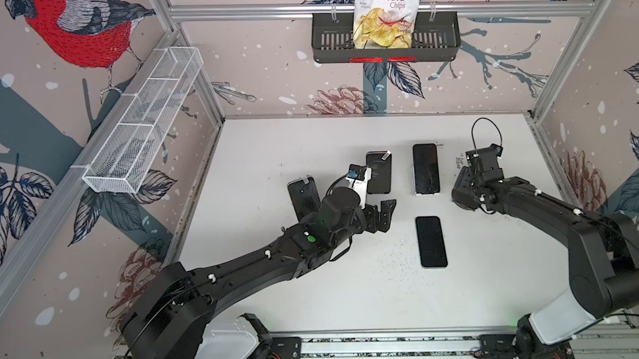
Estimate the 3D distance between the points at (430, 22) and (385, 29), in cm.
15.4
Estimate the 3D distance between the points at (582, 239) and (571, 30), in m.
0.80
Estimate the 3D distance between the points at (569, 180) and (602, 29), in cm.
47.0
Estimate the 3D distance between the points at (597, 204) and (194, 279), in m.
1.04
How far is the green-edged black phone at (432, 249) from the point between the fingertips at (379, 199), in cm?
23.2
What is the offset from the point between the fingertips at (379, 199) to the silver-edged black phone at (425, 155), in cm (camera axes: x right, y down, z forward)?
14.4, -10.3, 15.8
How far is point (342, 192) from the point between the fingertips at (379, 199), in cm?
19.9
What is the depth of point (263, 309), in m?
0.82
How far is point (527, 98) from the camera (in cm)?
122.9
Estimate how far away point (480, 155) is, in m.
0.75
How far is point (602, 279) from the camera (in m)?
0.46
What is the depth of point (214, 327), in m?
0.53
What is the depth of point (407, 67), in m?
1.14
